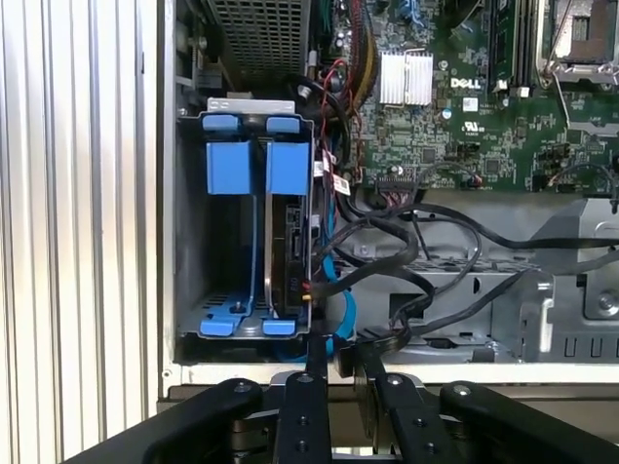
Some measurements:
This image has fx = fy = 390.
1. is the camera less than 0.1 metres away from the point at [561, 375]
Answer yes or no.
No
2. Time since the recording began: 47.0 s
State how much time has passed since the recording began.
47.0 s
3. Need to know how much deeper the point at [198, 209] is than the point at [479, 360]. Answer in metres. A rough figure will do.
0.04
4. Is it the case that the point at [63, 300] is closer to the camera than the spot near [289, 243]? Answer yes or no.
No
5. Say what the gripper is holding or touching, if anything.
possibly a black cable
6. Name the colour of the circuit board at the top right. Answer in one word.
green
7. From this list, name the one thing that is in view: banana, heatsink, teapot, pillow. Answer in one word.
heatsink
